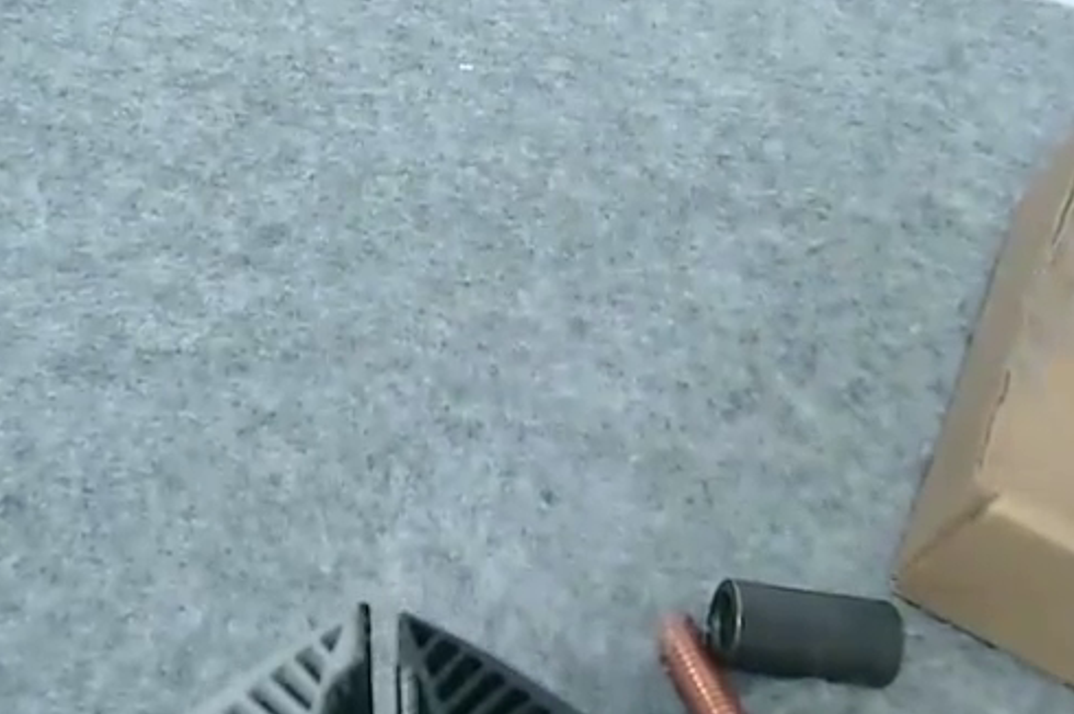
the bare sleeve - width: 1.7 cm
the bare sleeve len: 3.8 cm
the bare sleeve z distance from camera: 19.1 cm
